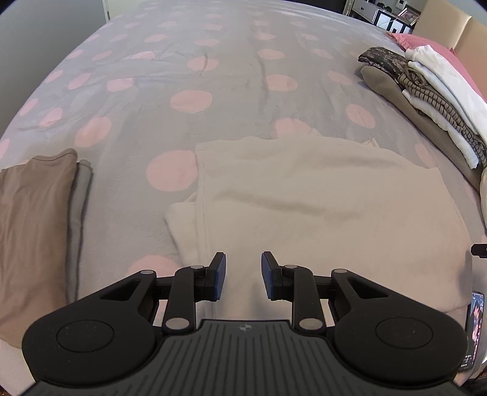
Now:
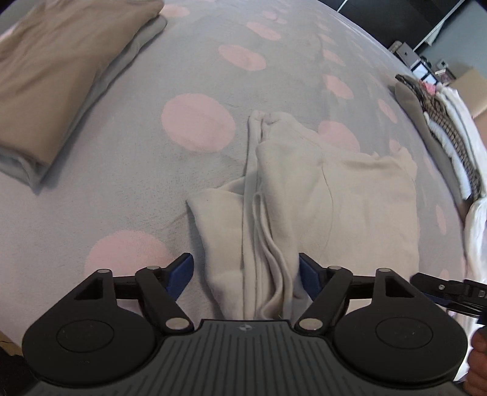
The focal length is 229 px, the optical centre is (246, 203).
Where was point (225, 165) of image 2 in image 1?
hidden
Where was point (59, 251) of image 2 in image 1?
out of view
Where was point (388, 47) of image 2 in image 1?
[342, 10]
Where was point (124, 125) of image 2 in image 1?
hidden
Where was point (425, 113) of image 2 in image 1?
[404, 92]
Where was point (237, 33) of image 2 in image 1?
[163, 126]
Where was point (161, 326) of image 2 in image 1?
on the gripper
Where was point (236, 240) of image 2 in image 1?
hidden
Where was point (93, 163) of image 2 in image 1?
hidden
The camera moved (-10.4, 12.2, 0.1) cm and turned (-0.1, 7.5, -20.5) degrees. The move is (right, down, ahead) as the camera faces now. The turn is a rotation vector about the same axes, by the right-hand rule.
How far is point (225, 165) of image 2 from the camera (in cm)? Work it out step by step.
Same point in image 1: hidden, so can't triangulate
Estimated depth ≈ 19.6 cm
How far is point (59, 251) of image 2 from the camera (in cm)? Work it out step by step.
Same point in image 1: out of view, so can't triangulate
Estimated depth ≈ 11.8 cm
